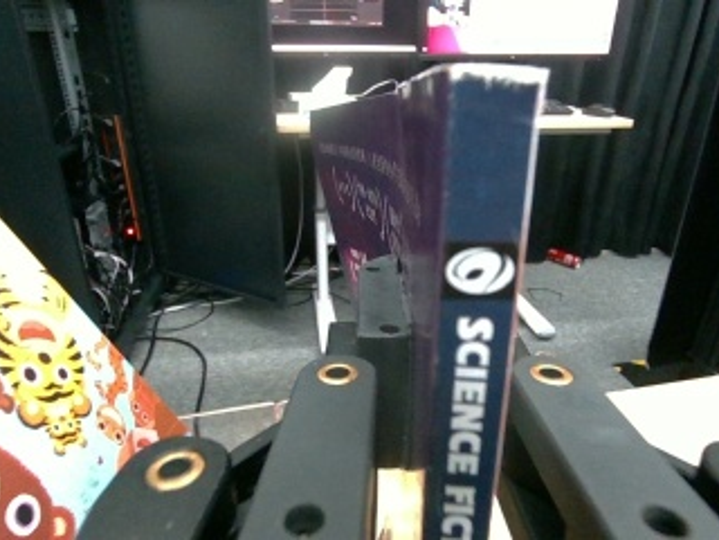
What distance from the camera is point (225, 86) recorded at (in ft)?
4.68

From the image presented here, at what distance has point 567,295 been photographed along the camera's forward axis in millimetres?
2007

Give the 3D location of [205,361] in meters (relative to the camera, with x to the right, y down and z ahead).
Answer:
(-0.504, 0.299, 1.606)

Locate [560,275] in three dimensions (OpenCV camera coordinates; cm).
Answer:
(90.5, 2.5, 217.4)

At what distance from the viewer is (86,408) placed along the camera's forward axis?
18.9 centimetres

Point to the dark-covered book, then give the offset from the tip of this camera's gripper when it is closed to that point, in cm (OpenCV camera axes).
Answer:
(479, 293), offset (0.2, -0.5, -5.9)

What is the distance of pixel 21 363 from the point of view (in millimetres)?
167

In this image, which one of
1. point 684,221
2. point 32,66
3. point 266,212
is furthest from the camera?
point 266,212

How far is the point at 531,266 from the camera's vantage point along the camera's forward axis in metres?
2.25

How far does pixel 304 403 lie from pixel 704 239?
1473mm

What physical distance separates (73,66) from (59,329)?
5.558 ft

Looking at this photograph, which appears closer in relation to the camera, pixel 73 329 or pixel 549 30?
pixel 73 329

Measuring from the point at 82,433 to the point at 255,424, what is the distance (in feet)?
0.36

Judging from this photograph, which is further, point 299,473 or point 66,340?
point 66,340

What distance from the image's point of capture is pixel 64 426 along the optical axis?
0.568 feet

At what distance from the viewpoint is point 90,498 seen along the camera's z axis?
0.17 metres

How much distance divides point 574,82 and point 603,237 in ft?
2.44

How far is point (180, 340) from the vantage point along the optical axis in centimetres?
170.8
